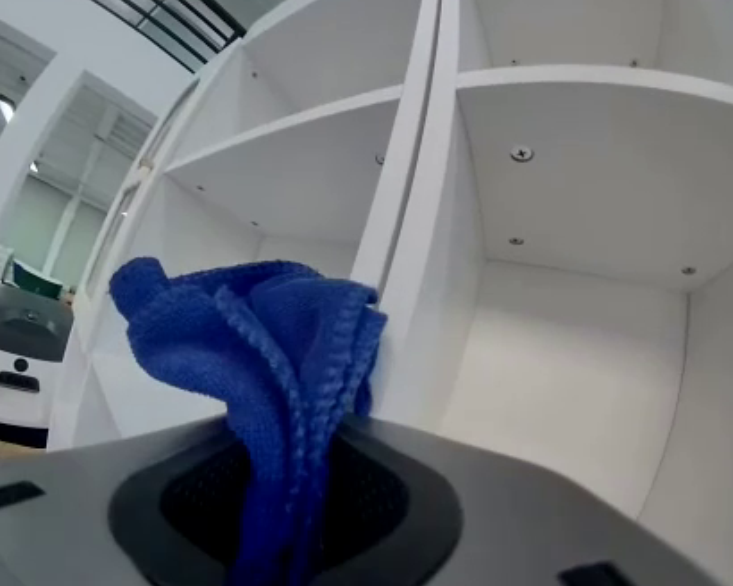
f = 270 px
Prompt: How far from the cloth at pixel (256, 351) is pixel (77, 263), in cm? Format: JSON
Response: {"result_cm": 646.1}

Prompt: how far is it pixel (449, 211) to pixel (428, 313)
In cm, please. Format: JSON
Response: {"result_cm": 5.3}

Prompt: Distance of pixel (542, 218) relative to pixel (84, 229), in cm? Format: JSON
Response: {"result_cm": 650.7}

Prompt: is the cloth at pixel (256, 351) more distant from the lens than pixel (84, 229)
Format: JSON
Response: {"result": false}

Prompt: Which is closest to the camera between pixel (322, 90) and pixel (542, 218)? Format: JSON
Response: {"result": "pixel (542, 218)"}

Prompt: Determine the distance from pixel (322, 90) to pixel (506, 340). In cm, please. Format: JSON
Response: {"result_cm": 54.8}

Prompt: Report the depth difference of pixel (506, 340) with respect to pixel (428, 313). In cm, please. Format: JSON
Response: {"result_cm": 17.4}

